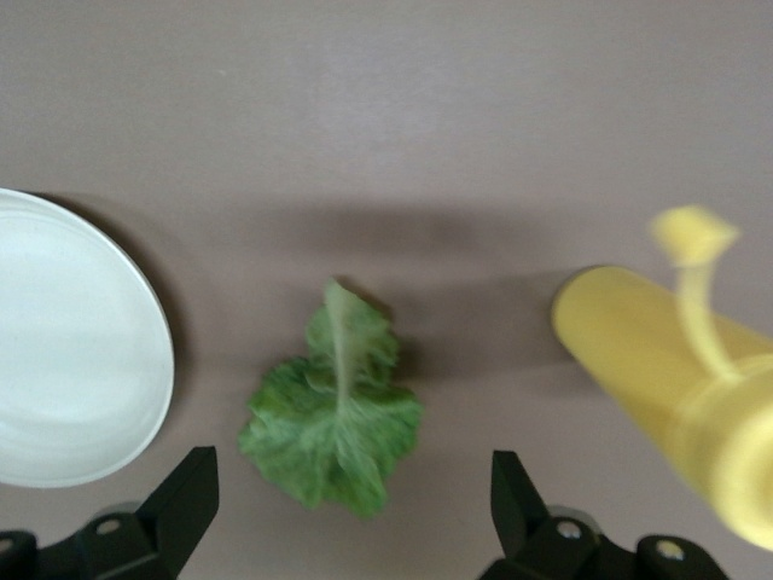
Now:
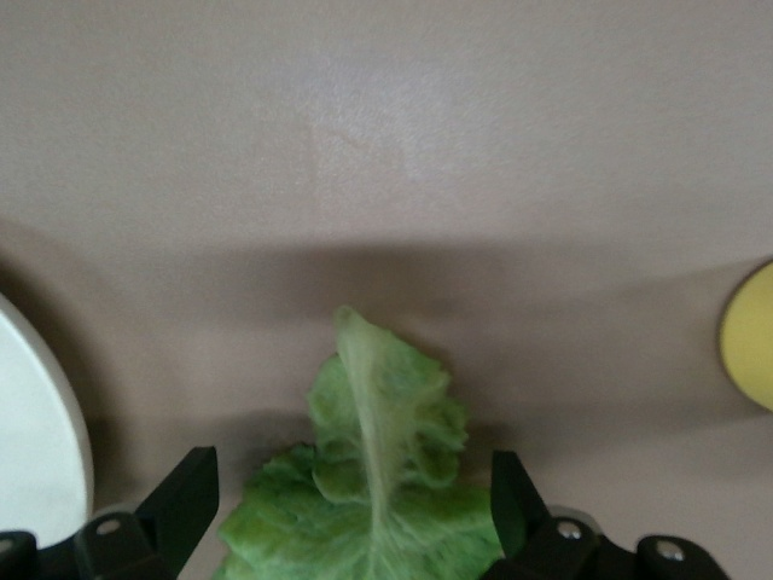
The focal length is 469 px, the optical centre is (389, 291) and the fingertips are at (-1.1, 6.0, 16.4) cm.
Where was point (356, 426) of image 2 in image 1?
[332, 346]
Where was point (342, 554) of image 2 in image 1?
[319, 421]
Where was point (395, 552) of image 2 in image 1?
[350, 423]
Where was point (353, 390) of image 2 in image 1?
[332, 326]
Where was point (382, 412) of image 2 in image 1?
[348, 339]
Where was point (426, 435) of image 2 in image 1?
[373, 355]
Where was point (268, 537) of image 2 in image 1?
[275, 407]
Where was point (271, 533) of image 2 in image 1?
[277, 406]
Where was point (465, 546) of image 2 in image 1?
[393, 425]
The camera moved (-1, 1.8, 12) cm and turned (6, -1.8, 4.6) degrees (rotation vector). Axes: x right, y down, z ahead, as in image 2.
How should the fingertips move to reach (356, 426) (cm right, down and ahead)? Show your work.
Match in image 1: (332, 346)
Lens distortion: small, but the parallax is too slight for a reliable depth
Depth ≈ 17.6 cm
Right of the camera = (x - centre x) * depth / focal length = (356 - 389) * 17.6 / 469 = -1.2 cm
Down from the camera = (y - centre y) * depth / focal length = (426 - 291) * 17.6 / 469 = 5.1 cm
Offset = (right, down, depth) - fingertips = (-1.2, 5.1, 17.6) - (-1.1, 6.0, 16.4) = (-0.1, -0.9, 1.2) cm
Between the fingers? maybe
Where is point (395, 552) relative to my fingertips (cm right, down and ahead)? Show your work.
Match in image 1: (350, 423)
Lens distortion: too large to triangulate
Depth ≈ 18.0 cm
Right of the camera = (x - centre x) * depth / focal length = (395 - 389) * 18.0 / 469 = 0.2 cm
Down from the camera = (y - centre y) * depth / focal length = (552 - 291) * 18.0 / 469 = 10.0 cm
Offset = (right, down, depth) - fingertips = (0.2, 10.0, 18.0) - (-1.1, 6.0, 16.4) = (1.3, 4.0, 1.6) cm
Between the fingers? no
